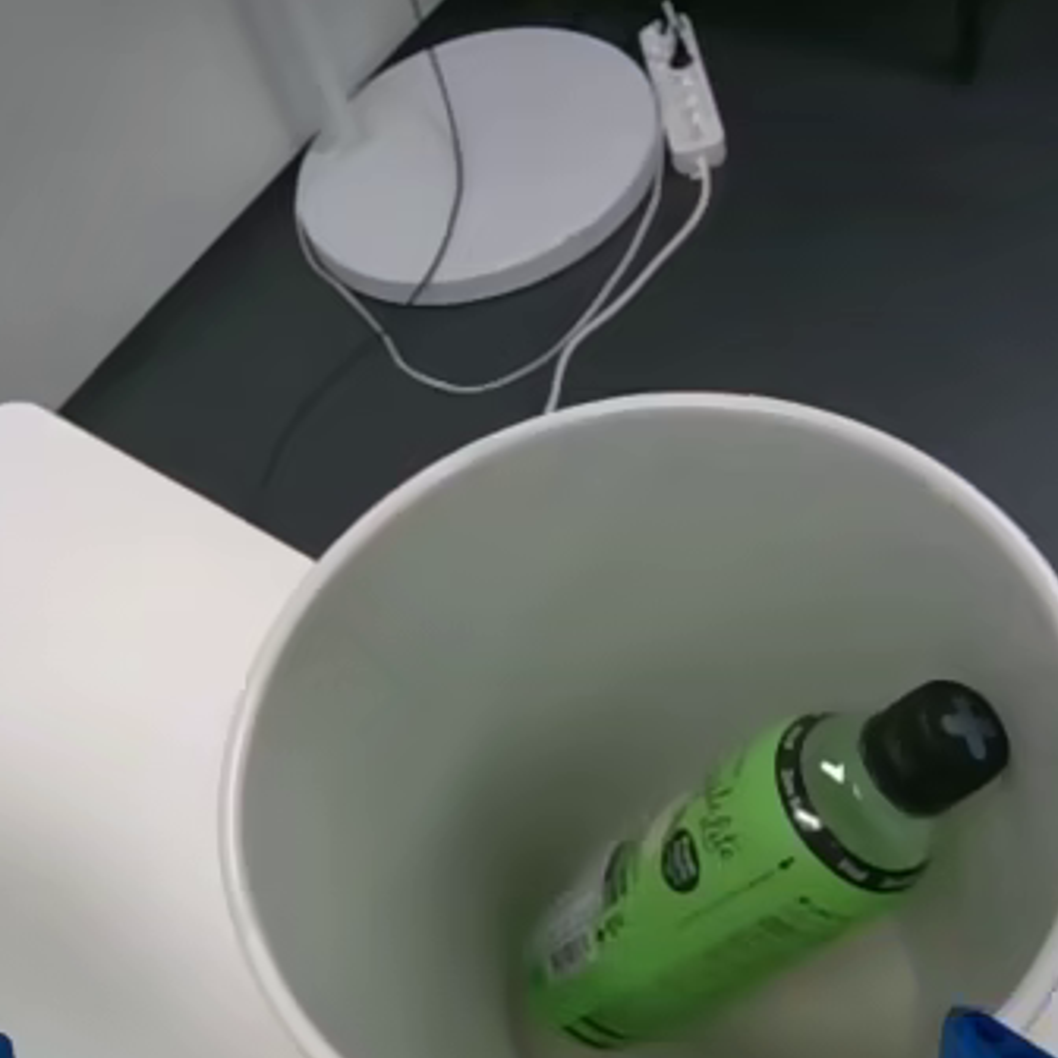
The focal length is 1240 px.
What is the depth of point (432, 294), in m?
1.732
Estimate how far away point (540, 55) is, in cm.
190.6
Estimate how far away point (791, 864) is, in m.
0.334
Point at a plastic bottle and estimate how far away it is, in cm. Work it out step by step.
Position in the image: (754, 873)
Opposite edges: (713, 773), (816, 950)
Span in the image = √((816 − 713)² + (950 − 773)²) = 205 px
Physical span ≈ 5.8 cm
Distance from the camera = focal length × physical span / span in the image = 1240 × 5.8 / 205 = 35.1 cm
